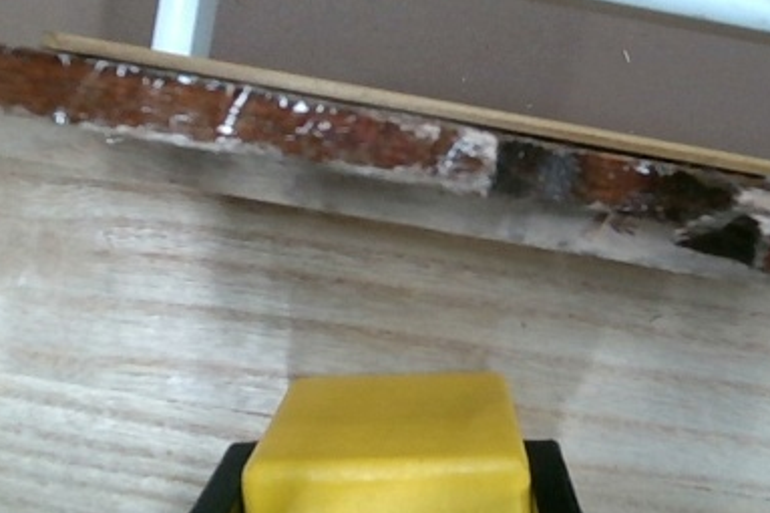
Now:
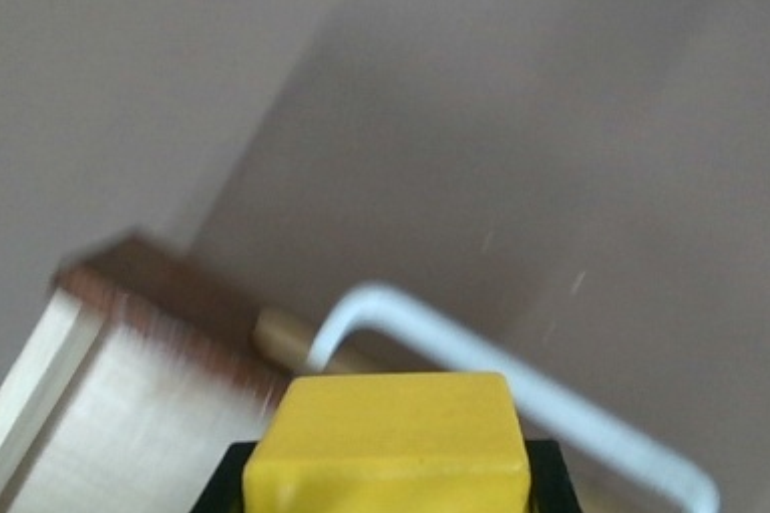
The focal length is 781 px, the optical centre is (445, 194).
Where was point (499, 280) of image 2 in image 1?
[527, 6]
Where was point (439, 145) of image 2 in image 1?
out of view
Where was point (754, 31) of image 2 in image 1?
out of view
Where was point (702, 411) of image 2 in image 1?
out of view
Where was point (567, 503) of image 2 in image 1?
on the gripper
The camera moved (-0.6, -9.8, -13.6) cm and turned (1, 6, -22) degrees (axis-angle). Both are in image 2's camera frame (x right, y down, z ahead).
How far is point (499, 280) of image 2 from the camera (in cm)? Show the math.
Match in image 1: (527, 6)
Lens distortion: small
Without the rotation = (527, 6) rotated by (-1, -6, 22) degrees = (508, 50)
Parallax in y = 50 - 280 = -230 px
Pixels from centre = 50 - 194 = -144 px
Depth = (focal length × move down - pixels from centre × move ahead) / parallax = (781 × (-9.8) - (-144) × (-13.6)) / (-230) = (-7653.8 - 1958.4) / (-230) = -9612.2 / (-230) = 41.8 cm
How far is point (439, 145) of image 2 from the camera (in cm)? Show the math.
Match in image 1: out of view, so can't triangulate
Depth by eye ≈ 40.5 cm
